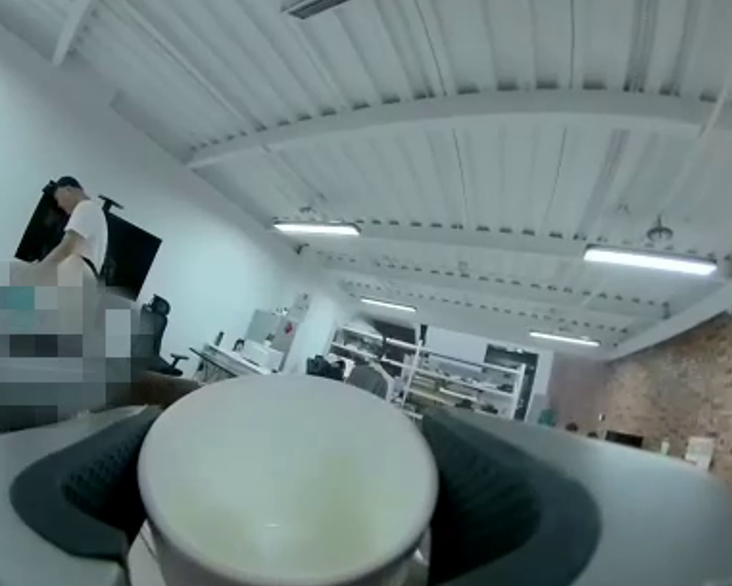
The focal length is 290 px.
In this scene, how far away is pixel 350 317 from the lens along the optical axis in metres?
4.934

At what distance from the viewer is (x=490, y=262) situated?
3.488 m

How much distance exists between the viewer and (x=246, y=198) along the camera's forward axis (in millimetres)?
3365

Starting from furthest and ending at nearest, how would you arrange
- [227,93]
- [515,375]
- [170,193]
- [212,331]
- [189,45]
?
1. [515,375]
2. [212,331]
3. [170,193]
4. [227,93]
5. [189,45]

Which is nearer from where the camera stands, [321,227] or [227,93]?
[227,93]

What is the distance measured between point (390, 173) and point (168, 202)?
7.535 feet

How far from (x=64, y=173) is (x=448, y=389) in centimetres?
547.5

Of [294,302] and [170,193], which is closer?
[170,193]

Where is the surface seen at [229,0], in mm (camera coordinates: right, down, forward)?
(-663, -1642, 1018)

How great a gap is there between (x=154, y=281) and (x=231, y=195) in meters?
1.432

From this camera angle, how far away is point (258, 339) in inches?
143.41

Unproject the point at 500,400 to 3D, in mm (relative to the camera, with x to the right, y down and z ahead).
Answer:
(2015, 1583, 4208)

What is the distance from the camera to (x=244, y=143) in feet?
7.048

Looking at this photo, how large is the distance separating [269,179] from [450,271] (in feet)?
8.921

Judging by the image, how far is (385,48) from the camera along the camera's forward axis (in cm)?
131.4

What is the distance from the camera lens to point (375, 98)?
5.515 ft

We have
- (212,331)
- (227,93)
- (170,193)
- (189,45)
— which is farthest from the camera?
(212,331)

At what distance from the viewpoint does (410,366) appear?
15.607ft

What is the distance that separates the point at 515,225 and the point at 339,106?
76.44 inches

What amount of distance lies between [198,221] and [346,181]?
5.709 ft

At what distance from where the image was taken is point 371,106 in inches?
67.96

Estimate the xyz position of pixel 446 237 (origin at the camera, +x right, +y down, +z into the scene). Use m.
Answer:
(0.855, -0.567, 3.036)

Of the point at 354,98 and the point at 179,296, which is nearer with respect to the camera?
the point at 354,98
